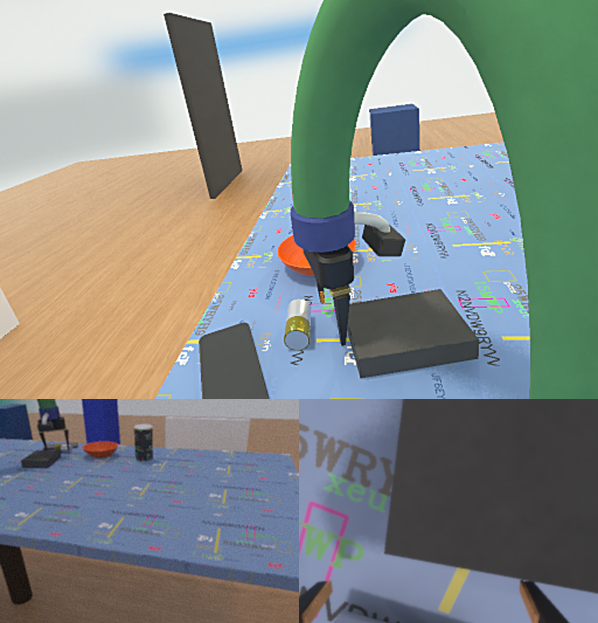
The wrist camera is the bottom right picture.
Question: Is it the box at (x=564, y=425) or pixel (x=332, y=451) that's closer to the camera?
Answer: the box at (x=564, y=425)

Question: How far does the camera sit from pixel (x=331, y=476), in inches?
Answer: 4.7 inches

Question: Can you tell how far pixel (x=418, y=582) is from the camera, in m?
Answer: 0.135 meters

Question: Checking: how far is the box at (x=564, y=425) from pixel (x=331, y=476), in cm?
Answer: 9.3 centimeters

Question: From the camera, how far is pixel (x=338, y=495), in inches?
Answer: 4.8 inches

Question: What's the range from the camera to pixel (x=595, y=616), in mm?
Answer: 135 millimeters

